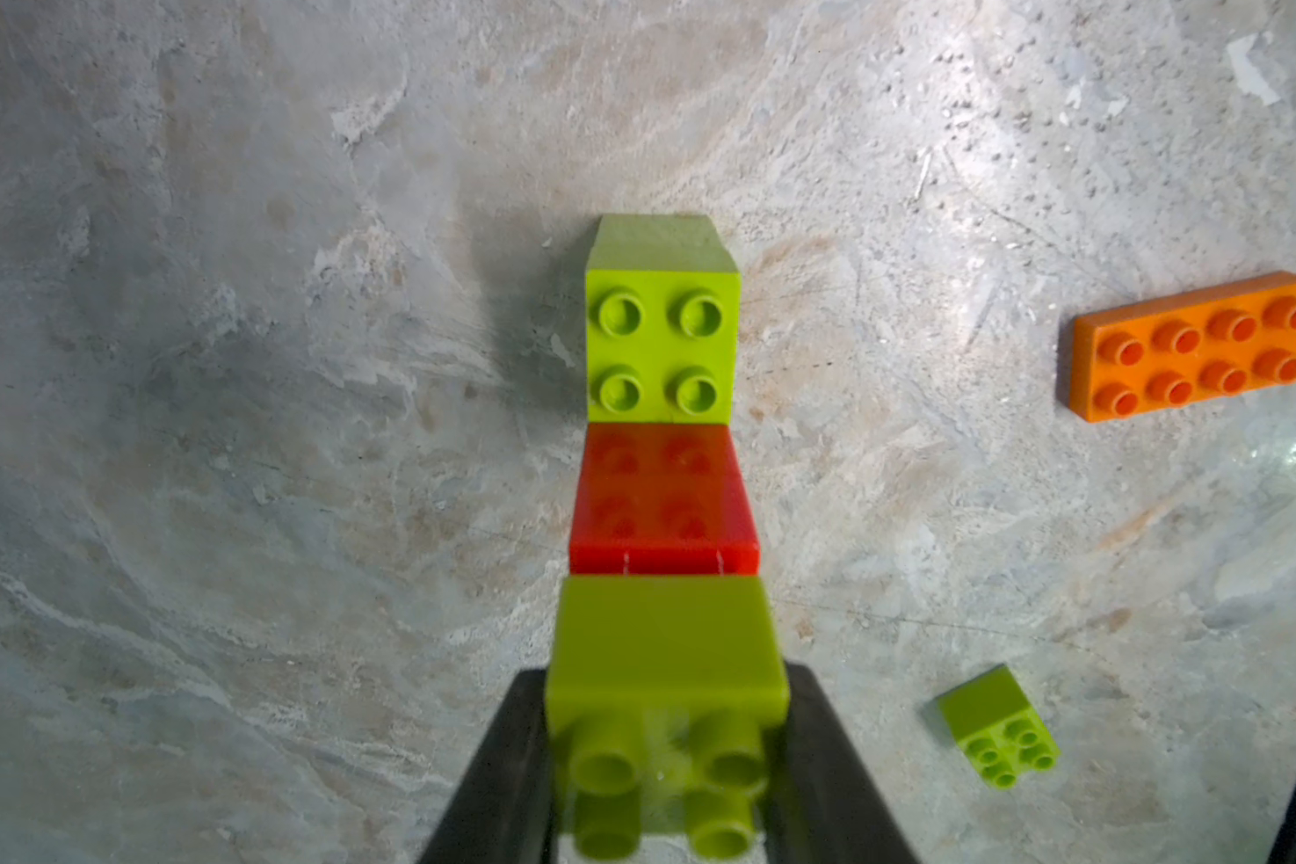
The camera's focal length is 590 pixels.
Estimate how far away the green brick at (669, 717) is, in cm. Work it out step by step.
Actual span ≈ 3.1 cm
Endpoints: (547, 717), (785, 717)
Apparent span = 785 - 547 = 238 px
Distance from the camera = focal length × actual span / apparent span = 590 × 3.1 / 238 = 7.7 cm
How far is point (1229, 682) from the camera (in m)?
0.255
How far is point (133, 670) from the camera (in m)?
0.235
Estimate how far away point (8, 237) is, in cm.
16.8
